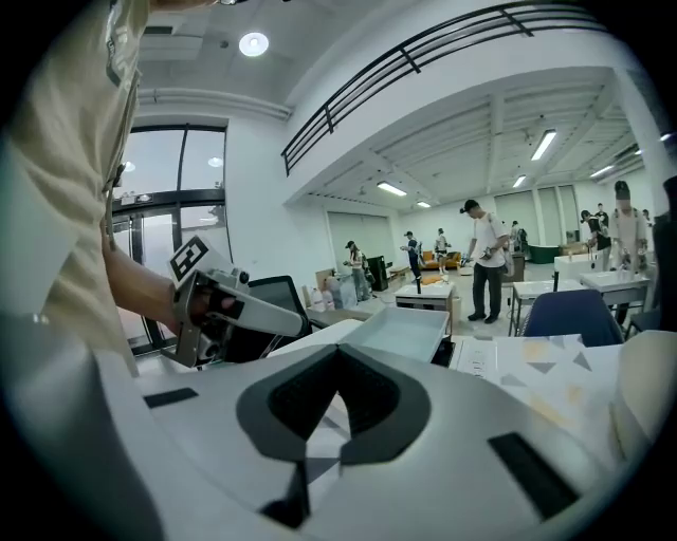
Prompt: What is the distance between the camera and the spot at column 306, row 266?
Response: approx. 350 cm

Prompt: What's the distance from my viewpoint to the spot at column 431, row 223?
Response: approx. 503 cm

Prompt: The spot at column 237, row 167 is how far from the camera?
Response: approx. 257 cm

